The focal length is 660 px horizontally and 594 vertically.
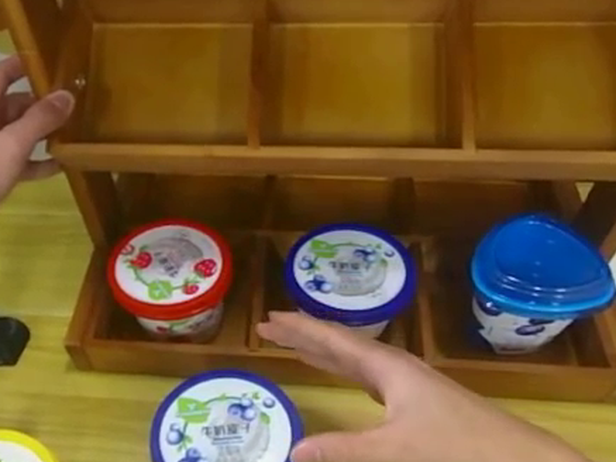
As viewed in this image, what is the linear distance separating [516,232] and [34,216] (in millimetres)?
462

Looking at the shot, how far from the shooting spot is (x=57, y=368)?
532 millimetres

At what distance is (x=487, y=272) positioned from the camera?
0.488 m

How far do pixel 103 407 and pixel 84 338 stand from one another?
6.7cm

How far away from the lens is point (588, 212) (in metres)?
0.568

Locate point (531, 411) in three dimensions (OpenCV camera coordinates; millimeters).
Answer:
(168, 152, 532)

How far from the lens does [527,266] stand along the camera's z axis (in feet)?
1.606

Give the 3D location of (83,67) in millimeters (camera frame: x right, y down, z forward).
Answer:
(-159, -128, 449)

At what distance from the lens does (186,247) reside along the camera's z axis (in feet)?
1.678

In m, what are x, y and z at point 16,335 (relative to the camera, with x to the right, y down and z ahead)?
(-0.174, 0.069, 0.376)

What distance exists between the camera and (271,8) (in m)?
0.436

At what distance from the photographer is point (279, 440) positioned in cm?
41.5

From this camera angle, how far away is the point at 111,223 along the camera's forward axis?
56.3 cm

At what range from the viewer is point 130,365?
511 mm
